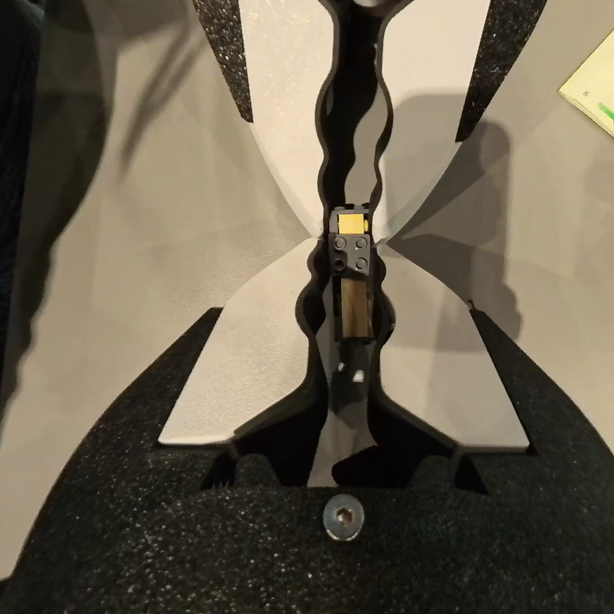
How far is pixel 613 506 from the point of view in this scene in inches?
2.06

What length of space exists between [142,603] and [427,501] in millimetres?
38

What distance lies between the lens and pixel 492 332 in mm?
83

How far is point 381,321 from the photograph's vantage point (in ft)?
0.320

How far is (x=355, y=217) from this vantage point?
134 mm

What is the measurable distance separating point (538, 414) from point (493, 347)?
18 mm

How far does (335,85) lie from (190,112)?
0.068m

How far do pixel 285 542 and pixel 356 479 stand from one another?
0.120 meters

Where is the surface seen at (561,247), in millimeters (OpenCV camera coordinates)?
(111, -26, 139)

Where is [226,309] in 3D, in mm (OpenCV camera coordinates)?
(-20, 0, 97)

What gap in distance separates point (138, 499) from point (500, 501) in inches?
2.23

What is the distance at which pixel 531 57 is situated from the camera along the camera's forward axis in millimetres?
135

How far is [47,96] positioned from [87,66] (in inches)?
0.95

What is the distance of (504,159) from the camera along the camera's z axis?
0.140 m

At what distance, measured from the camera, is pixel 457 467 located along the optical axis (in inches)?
2.47

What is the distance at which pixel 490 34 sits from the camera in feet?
0.271

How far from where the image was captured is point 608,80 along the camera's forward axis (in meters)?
0.129

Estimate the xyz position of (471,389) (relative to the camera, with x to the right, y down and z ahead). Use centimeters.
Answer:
(3.5, 1.7, 7.1)
